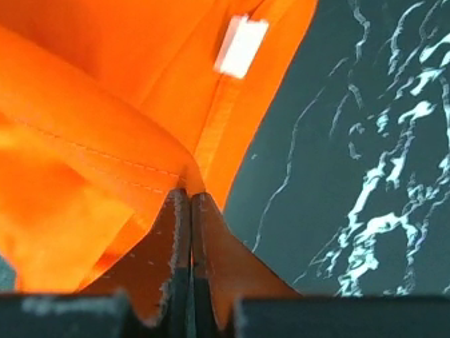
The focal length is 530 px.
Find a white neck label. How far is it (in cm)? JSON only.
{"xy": [239, 46], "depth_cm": 23.7}
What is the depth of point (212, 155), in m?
0.27
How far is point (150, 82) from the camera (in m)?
0.24
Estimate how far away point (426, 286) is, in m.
0.38
